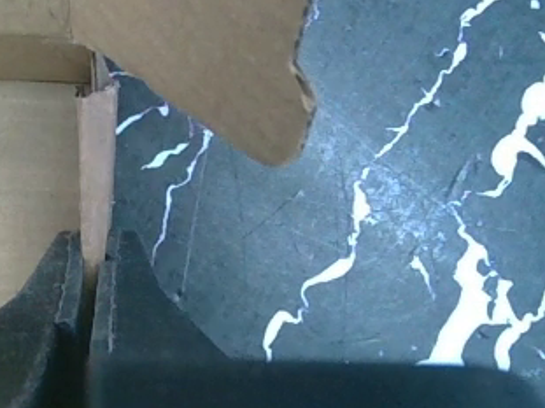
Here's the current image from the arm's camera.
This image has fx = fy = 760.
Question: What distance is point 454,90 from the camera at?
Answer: 7.7 inches

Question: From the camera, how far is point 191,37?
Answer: 3.8 inches

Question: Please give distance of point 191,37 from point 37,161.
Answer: 3.4 inches

